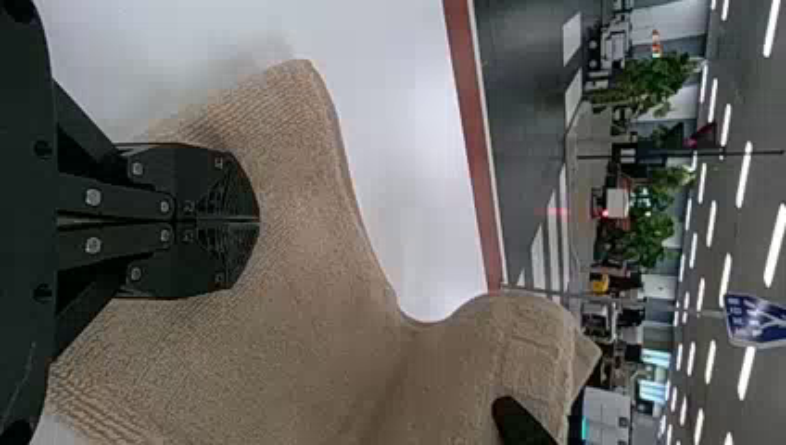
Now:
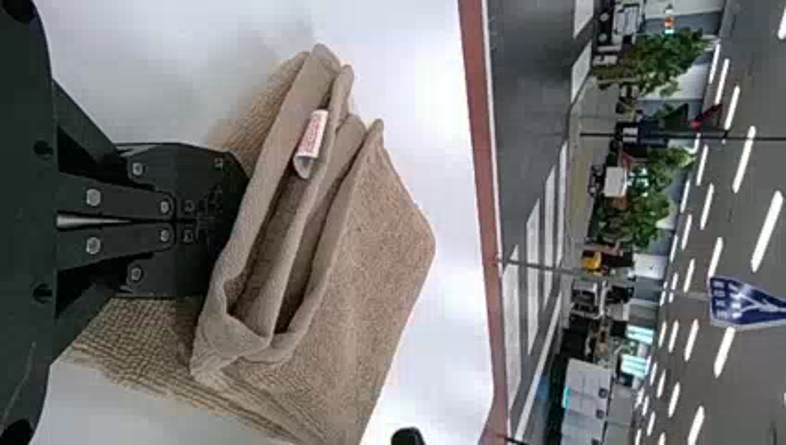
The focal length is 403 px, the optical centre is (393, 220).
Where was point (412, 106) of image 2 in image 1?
[404, 125]
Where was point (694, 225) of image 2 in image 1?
[700, 243]
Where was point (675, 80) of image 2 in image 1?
[667, 101]
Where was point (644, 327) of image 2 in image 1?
[659, 350]
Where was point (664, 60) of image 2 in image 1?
[655, 82]
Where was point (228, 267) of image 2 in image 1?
moved
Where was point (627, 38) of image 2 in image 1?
[616, 63]
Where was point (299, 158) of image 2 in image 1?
moved
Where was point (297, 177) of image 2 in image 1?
moved
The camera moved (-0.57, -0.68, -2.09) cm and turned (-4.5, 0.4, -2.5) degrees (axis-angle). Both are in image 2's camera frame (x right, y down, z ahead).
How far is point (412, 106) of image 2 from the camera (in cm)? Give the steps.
Match in image 1: (404, 125)
Lens distortion: small
With the camera's turn undone = (404, 125) rotated by (4.5, -0.4, 2.5) degrees = (406, 91)
Disparity in y = 91 - 106 = -15 px
Pixels from centre = 91 - 220 = -129 px
Depth = (focal length * move down - pixels from centre * move ahead) / disparity = (403 * (-0.68) - (-129) * (-2.09)) / (-15) = (-274.04 - 269.61) / (-15) = -543.65 / (-15) = 36.2 cm
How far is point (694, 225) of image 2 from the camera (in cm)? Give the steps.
Match in image 1: (700, 243)
Lens distortion: small
With the camera's turn undone = (700, 243) rotated by (4.5, -0.4, 2.5) degrees = (694, 224)
Disparity in y = 224 - 225 = -1 px, too small to triangulate
Depth: about 727.1 cm
